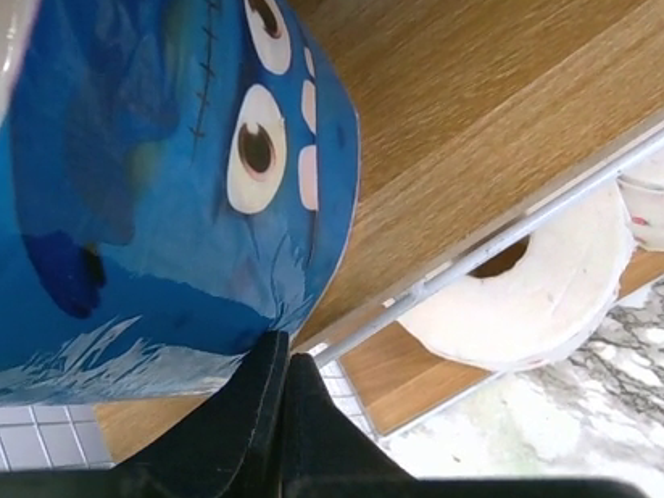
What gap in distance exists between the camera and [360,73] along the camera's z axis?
6.46 inches

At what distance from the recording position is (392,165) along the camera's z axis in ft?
0.51

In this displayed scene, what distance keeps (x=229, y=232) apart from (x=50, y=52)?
1.97 inches

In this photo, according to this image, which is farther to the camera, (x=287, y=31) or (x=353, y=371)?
(x=353, y=371)

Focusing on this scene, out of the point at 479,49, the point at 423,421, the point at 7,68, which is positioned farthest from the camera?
the point at 423,421

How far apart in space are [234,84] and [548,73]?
77 millimetres

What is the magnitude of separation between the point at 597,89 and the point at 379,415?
0.28 meters

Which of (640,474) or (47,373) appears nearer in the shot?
(47,373)

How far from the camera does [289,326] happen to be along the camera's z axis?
5.78 inches

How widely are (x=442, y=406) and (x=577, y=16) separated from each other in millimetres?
280

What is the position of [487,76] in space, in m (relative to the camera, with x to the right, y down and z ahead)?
(0.036, -0.040, 0.152)

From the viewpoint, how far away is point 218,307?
0.398 ft

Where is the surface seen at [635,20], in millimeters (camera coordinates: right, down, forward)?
(66, -50, 142)

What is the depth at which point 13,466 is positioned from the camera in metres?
0.41

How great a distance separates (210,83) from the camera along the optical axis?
0.10 m

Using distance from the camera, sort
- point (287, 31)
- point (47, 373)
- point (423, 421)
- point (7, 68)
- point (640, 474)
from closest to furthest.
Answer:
point (7, 68) < point (47, 373) < point (287, 31) < point (640, 474) < point (423, 421)

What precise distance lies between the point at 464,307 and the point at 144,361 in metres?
0.17

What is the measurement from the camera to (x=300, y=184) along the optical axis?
0.14 m

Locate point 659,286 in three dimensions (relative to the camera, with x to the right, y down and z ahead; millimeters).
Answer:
(184, 21, 357)

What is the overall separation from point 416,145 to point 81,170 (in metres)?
0.09

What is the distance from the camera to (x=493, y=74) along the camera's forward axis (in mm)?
151

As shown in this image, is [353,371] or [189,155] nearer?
[189,155]

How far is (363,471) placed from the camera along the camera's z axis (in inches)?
3.07
